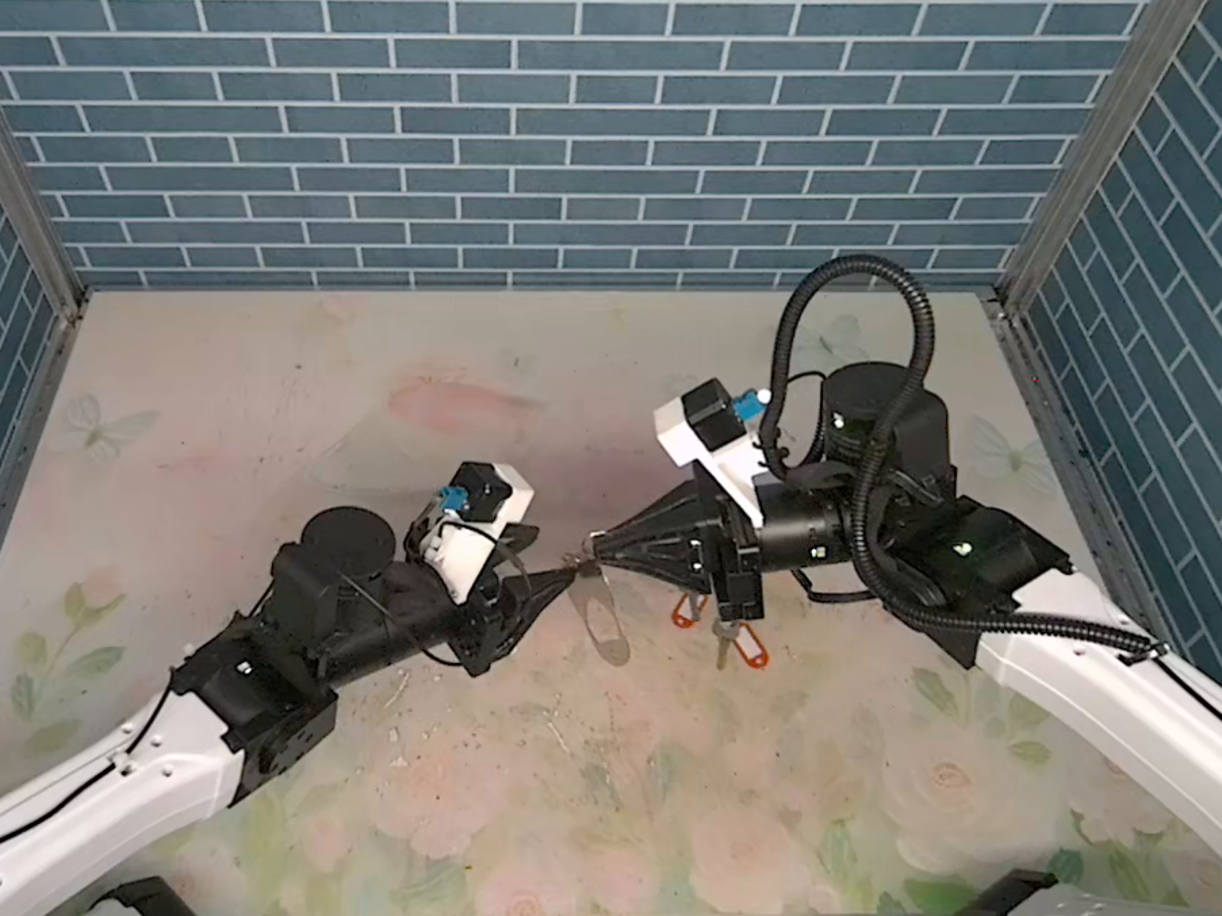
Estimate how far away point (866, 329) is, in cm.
121.1
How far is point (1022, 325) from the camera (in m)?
1.281
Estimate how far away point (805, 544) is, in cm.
62.3
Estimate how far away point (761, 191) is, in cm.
115.6
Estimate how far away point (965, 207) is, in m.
1.184
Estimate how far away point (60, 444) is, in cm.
109.8
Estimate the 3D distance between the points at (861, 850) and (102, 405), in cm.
88.4
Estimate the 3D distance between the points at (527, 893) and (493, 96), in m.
0.760
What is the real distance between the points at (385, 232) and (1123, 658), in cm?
89.5
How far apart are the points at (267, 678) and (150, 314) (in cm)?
74.5
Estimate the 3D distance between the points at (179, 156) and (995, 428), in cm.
96.1
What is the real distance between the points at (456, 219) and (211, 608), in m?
0.523
